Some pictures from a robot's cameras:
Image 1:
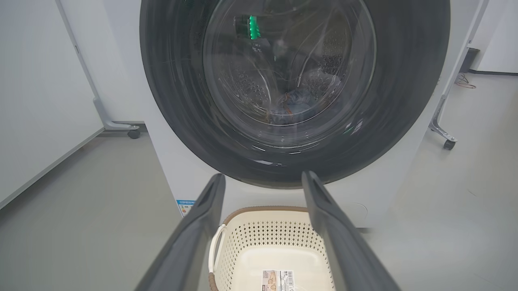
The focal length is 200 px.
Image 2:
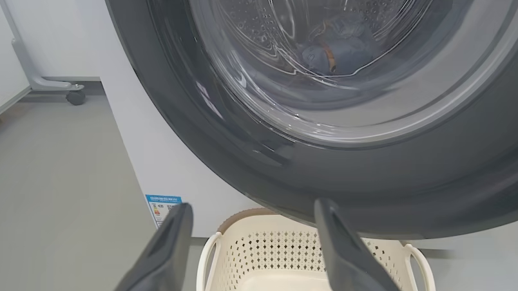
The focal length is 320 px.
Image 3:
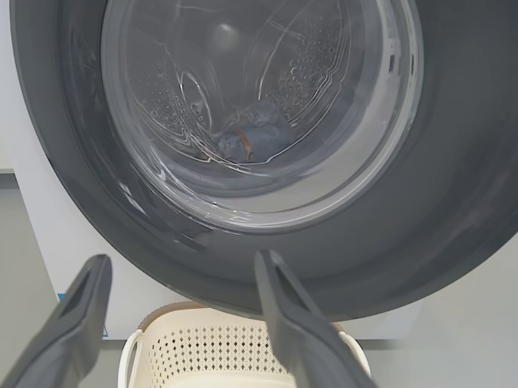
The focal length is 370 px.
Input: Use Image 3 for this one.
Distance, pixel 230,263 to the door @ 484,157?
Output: approx. 26.2 cm
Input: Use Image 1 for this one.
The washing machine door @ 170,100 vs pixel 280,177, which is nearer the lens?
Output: the washing machine door @ 170,100
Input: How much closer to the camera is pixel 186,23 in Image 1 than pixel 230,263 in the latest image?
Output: 12.9 cm
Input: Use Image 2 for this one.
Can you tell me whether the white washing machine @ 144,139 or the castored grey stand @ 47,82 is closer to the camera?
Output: the white washing machine
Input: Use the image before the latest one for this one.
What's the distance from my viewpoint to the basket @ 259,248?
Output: approx. 53.1 cm
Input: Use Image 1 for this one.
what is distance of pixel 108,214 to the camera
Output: approx. 64.3 cm
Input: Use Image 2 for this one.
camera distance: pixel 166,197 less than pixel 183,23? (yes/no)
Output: no
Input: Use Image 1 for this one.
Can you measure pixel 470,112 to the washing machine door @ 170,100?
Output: approx. 207.3 cm
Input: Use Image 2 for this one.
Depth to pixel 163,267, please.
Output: approx. 7.8 cm
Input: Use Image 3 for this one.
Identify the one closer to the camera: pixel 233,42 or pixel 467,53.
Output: pixel 467,53
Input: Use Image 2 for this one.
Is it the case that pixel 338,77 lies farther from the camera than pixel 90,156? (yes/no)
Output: no
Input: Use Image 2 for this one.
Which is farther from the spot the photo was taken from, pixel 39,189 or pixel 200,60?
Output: pixel 39,189
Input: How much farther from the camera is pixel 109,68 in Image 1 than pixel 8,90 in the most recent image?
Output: 48.6 cm
